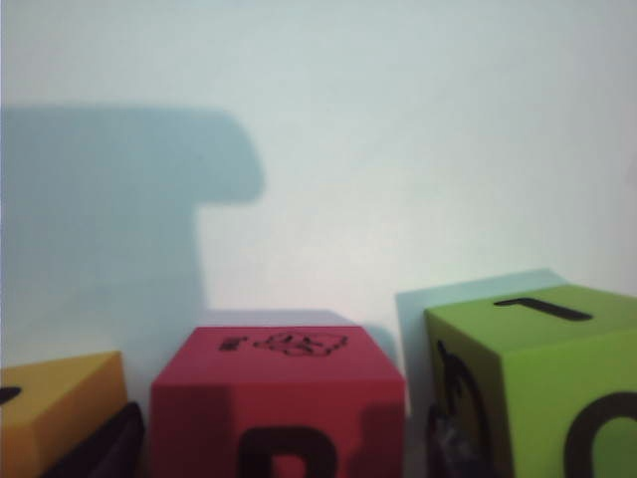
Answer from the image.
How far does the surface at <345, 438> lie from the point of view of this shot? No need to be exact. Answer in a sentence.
Seen from the camera, the surface at <345, 438> lies at a depth of 4 inches.
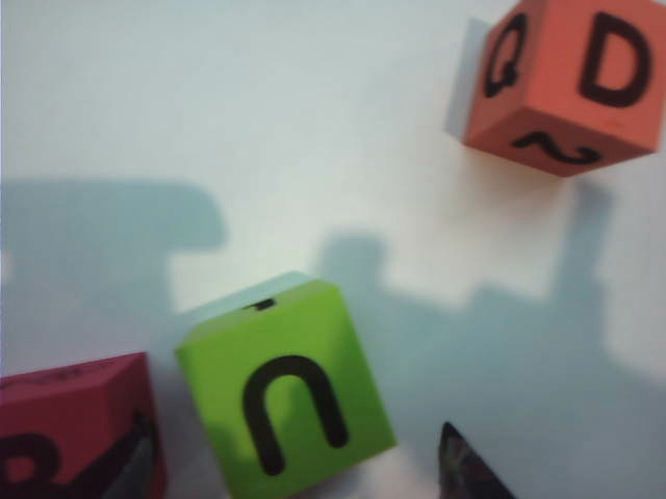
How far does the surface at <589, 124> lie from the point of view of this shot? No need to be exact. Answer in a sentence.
Seen from the camera, the surface at <589, 124> lies at a depth of 6 inches.
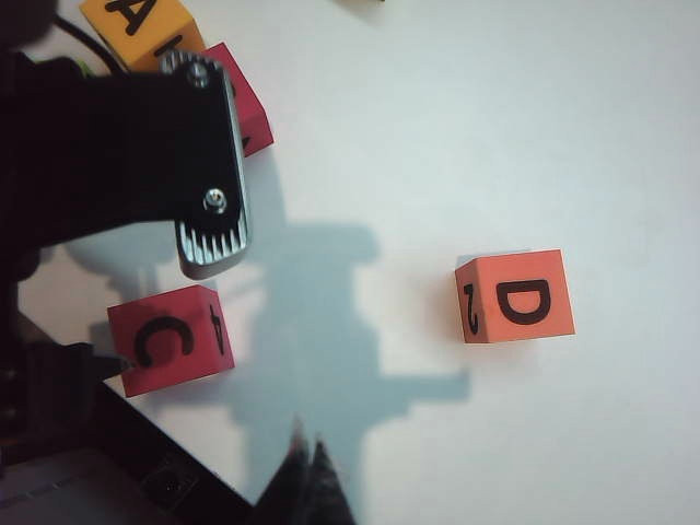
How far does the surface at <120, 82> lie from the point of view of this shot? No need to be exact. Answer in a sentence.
Seen from the camera, the surface at <120, 82> lies at a depth of 6 inches.
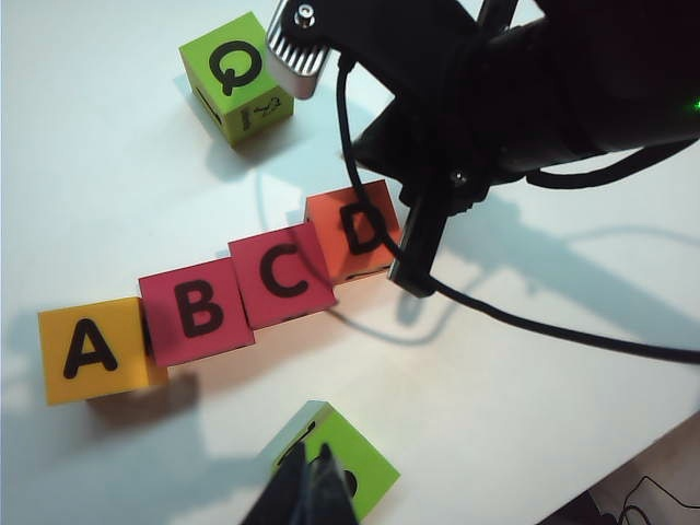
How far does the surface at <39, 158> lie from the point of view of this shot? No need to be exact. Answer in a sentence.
Seen from the camera, the surface at <39, 158> lies at a depth of 13 inches.
